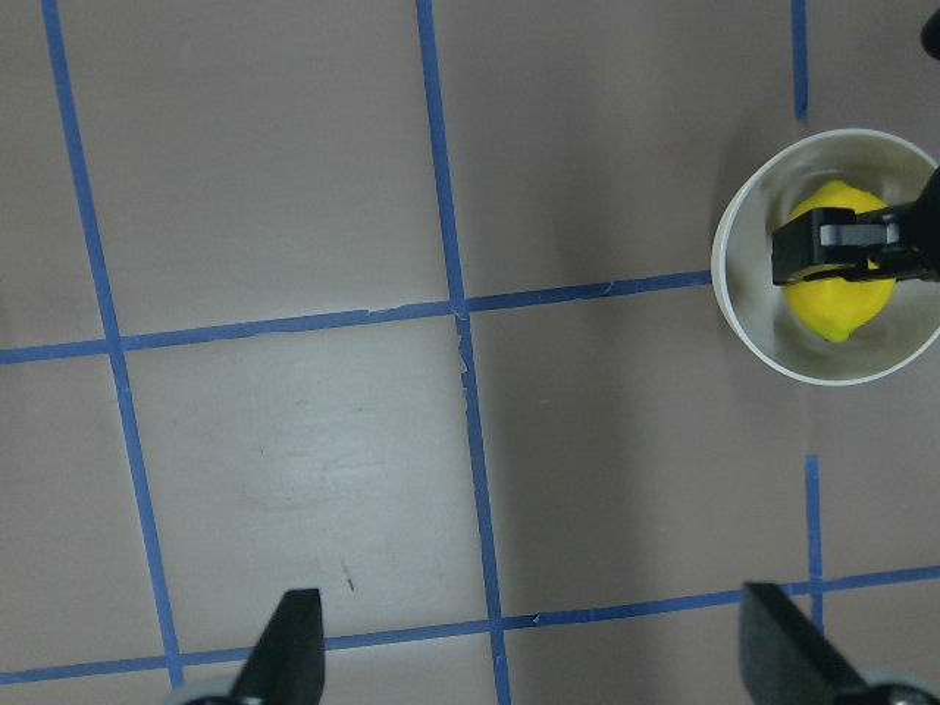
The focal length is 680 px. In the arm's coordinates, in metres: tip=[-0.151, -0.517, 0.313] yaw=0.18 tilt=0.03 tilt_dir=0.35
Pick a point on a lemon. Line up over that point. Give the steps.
Lemon: at (833, 307)
Spot straight below the gripper: (482, 388)
Offset right in the picture ≈ 0.215 m
Offset up in the picture ≈ 0.053 m
Picture right, in the arm's axes = (cos(yaw), sin(yaw)) = (cos(0.18), sin(0.18)) = (0.984, 0.179)
Picture up, in the arm's axes = (-sin(yaw), cos(yaw)) = (-0.179, 0.984)
Move = offset right × picture right + offset up × picture up = 0.215 × (0.984, 0.179) + 0.053 × (-0.179, 0.984) = (0.202, 0.091) m
New position = tip + move = (-0.151, -0.517) + (0.202, 0.091) = (0.051, -0.426) m
Distance to move = √(0.202² + 0.091²) = 0.222 m
Already lined up (within 0.02 m)? 0.222 ≥ 0.02, so no
